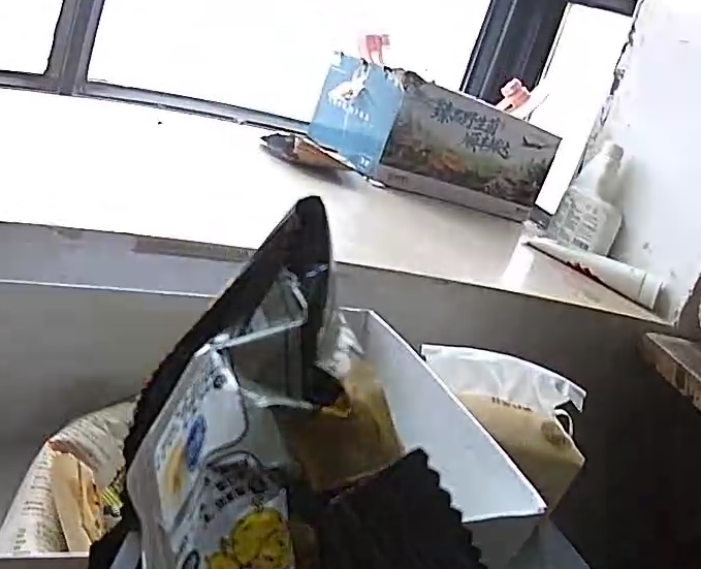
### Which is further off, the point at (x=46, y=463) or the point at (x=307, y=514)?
the point at (x=46, y=463)

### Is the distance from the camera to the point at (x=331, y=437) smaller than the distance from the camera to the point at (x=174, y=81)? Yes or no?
yes

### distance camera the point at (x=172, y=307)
~15.1 inches

